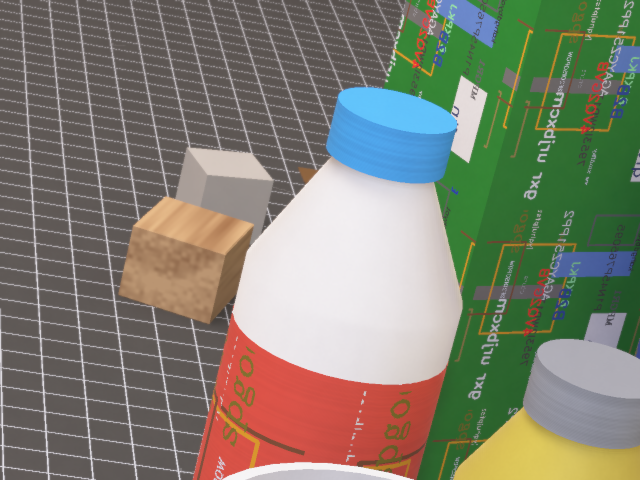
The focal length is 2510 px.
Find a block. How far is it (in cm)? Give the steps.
Pixel: (226, 185)
Edge pixels: (179, 181), (267, 202)
Size in pixels = √((267 - 179)² + (202 - 181)²) = 90 px
Physical size ≈ 3.5 cm
Distance = focal length · physical size / size in pixels = 2510 · 3.5 / 90 = 97.6 cm
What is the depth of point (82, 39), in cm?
110.7
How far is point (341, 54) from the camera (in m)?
1.18
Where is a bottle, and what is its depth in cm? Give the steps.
Pixel: (344, 305)
Edge pixels: (242, 272), (457, 325)
Size in pixels = √((457 - 242)² + (325 - 272)²) = 221 px
Physical size ≈ 5.5 cm
Distance = focal length · physical size / size in pixels = 2510 · 5.5 / 221 = 62.5 cm
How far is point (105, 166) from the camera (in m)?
0.97
